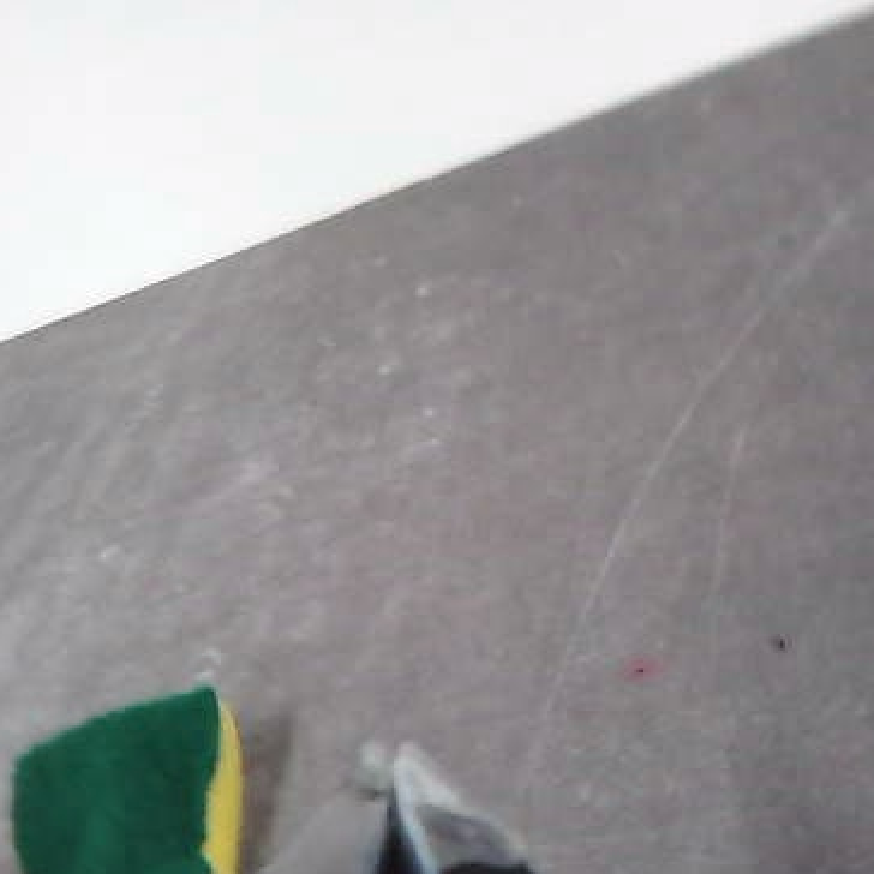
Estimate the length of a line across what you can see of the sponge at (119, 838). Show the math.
Physical size ≈ 6.2 cm
Opposite edges: (15, 833), (238, 844)
Apparent size = sqrt((238 - 15)^2 + (844 - 833)^2) = 223 px
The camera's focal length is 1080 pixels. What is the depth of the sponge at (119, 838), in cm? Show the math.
Depth = focal length * physical size / apparent size = 1080 * 6.2 / 223 = 30.0 cm
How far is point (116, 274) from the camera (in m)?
0.794
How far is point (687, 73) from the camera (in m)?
0.693
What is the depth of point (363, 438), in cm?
47.8
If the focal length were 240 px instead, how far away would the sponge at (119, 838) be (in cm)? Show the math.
Depth = focal length * physical size / apparent size = 240 * 6.2 / 223 = 6.7 cm
